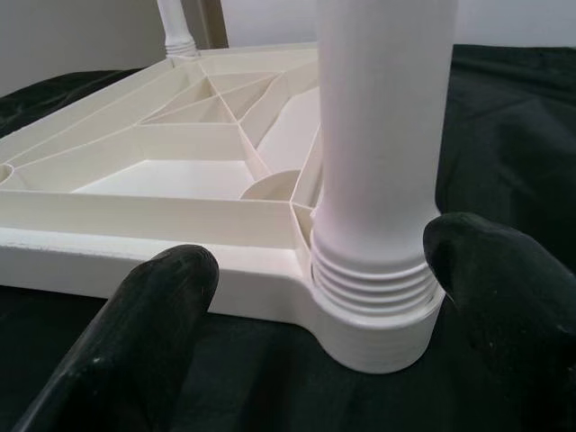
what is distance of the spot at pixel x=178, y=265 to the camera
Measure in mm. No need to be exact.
80 mm.
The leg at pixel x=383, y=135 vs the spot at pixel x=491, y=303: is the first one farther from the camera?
Yes.
